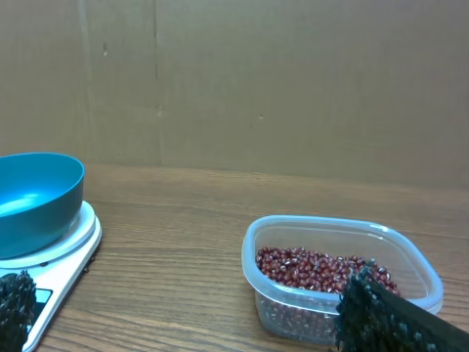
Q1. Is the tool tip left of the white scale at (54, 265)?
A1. no

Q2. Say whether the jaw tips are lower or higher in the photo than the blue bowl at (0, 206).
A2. The jaw tips are lower in the photo.

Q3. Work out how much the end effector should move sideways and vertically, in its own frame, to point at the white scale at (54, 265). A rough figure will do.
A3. To center the white scale at (54, 265) on the tool axis, the gripper moves 15 centimetres left and 16 centimetres down.

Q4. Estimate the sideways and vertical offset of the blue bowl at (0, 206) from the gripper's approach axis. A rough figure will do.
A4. In the gripper's frame, pointing the fingers straight at the blue bowl at (0, 206) calls for a shift of 25 centimetres left and 14 centimetres down.

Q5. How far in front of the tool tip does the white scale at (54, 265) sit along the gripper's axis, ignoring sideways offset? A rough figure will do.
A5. Measured along the approach axis, the fingertips are short of the white scale at (54, 265) by 20 centimetres.

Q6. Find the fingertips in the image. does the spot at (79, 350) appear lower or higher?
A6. In the image, the spot at (79, 350) appears lower than the fingertips.

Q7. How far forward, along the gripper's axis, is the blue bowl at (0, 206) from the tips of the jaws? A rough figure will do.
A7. Measured along the approach axis, the fingertips are short of the blue bowl at (0, 206) by 29 centimetres.

